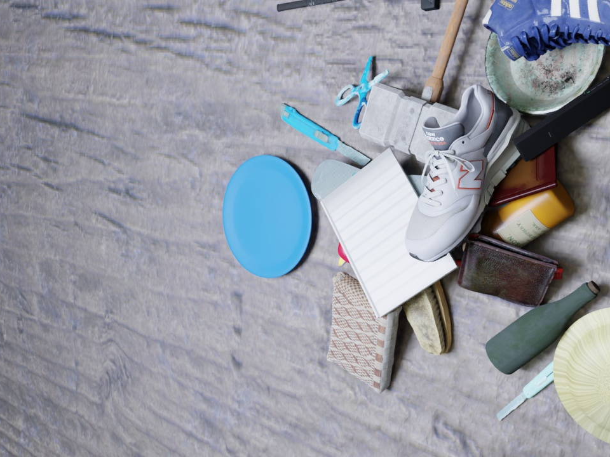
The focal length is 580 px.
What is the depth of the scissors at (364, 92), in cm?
91.6
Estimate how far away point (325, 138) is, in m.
0.990
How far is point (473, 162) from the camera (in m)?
0.693
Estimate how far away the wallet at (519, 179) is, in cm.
76.3
